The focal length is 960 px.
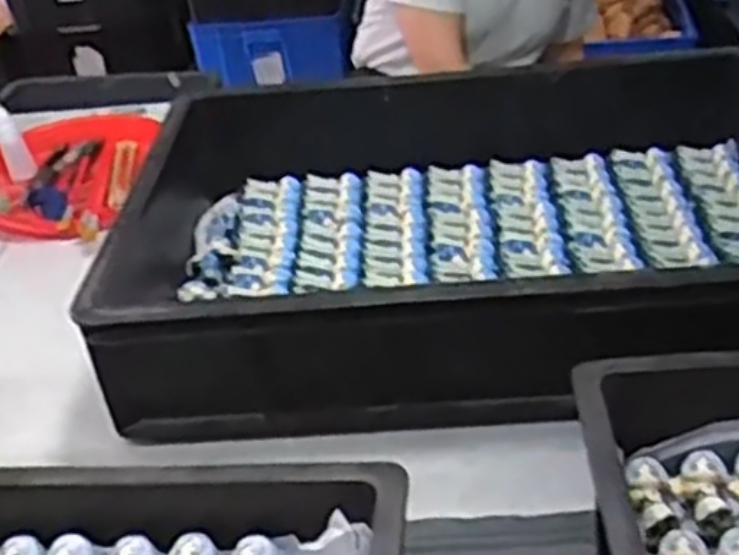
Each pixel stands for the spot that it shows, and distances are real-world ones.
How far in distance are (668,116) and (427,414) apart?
38.9 centimetres

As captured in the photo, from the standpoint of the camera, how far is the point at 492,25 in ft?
4.240

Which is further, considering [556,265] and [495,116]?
[495,116]

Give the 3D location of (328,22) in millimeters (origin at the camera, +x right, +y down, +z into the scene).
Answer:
(-88, -558, 2147)

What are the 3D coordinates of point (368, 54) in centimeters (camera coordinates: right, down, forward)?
(0.1, -31.1, 136.3)

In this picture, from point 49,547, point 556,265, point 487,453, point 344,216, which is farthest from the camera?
point 344,216

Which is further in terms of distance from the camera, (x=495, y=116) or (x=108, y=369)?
(x=495, y=116)

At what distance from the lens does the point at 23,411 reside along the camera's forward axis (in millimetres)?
785

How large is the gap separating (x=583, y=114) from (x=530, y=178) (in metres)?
0.078

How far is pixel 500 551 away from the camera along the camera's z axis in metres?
0.609

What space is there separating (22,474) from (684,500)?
40.9 cm

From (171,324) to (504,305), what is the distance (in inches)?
9.16

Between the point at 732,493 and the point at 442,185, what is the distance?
0.444 metres

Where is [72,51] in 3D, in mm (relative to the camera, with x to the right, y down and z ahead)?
(-705, -537, 2356)

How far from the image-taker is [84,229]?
972 mm

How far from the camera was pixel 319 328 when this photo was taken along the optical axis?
67.8 centimetres

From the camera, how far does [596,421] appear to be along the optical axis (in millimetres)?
562

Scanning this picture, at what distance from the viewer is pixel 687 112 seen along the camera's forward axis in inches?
34.80

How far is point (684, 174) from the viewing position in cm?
86.6

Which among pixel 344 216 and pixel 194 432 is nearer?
pixel 194 432

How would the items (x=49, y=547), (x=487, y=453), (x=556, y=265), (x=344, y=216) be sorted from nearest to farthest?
(x=49, y=547) → (x=487, y=453) → (x=556, y=265) → (x=344, y=216)

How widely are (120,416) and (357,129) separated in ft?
1.287

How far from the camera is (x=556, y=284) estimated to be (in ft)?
2.104
